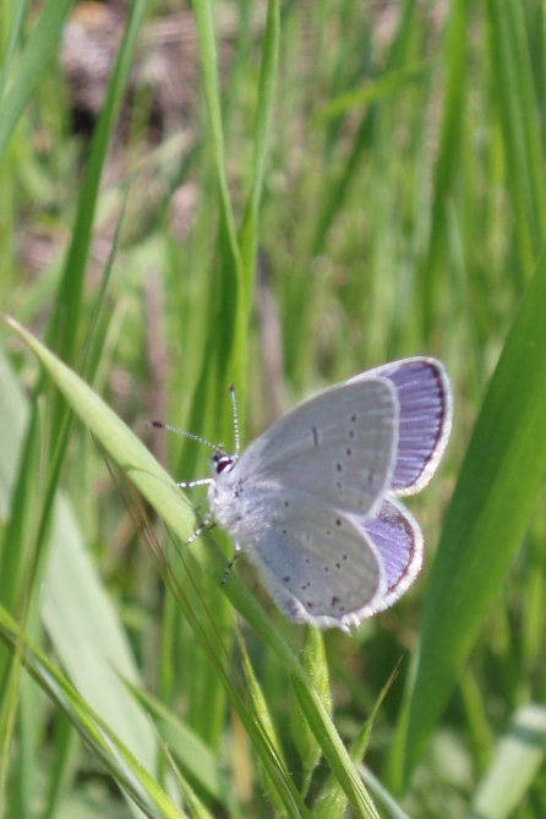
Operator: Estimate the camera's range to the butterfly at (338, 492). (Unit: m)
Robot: 0.086 meters.
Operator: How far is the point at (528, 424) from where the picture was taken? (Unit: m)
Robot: 0.073 meters.
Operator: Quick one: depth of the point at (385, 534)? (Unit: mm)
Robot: 89 millimeters.
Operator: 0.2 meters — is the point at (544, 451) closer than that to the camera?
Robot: Yes.
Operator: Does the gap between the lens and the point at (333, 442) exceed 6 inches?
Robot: No.
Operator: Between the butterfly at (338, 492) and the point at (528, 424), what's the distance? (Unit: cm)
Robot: 1.7 centimeters.
